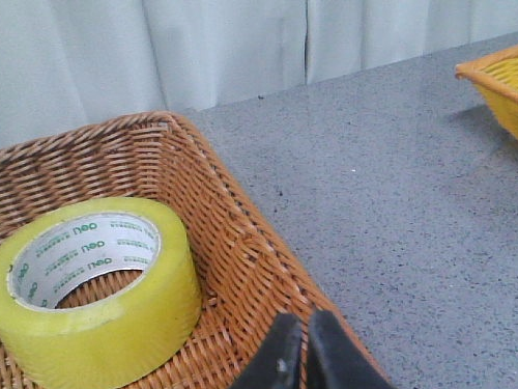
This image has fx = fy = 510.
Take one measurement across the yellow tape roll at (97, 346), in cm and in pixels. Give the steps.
True size: about 11.5 cm
Edges: (65, 206), (113, 388)
Size in the image = sqrt((113 - 65)^2 + (388 - 206)^2) = 188 px
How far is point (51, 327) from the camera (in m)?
0.248
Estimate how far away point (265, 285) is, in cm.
27.4
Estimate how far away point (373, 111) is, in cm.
53.5
